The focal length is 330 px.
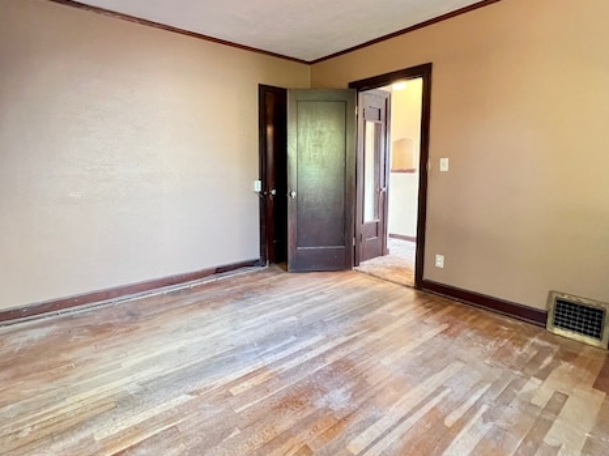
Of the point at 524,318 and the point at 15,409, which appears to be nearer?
the point at 15,409

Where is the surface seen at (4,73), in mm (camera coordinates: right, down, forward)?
(-2319, -1194, 2267)

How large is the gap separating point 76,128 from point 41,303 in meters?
1.51

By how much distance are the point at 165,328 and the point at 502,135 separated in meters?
3.17

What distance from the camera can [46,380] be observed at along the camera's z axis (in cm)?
193

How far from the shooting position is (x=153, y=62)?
9.84ft

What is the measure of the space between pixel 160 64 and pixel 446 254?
132 inches

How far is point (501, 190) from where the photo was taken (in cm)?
296

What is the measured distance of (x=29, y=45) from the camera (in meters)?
2.34

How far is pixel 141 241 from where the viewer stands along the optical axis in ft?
10.5

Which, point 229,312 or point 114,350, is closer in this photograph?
point 114,350

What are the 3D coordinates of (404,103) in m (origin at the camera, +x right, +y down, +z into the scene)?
(1.70, -2.19, 5.78)

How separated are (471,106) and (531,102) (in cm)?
44

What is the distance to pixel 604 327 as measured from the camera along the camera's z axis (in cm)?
259

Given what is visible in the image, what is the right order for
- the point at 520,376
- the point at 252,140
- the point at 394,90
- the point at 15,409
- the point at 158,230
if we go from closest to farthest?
the point at 15,409, the point at 520,376, the point at 158,230, the point at 252,140, the point at 394,90

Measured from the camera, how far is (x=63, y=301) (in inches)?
109

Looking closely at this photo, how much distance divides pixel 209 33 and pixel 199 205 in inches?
72.2

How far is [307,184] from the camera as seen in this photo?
3956mm

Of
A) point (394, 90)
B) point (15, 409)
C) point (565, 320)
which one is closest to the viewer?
point (15, 409)

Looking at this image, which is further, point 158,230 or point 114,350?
point 158,230

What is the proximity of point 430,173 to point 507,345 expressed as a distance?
1600mm

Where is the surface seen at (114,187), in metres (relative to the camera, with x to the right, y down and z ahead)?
(-1.80, -0.39, 2.94)

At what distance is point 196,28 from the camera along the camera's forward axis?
10.1 feet
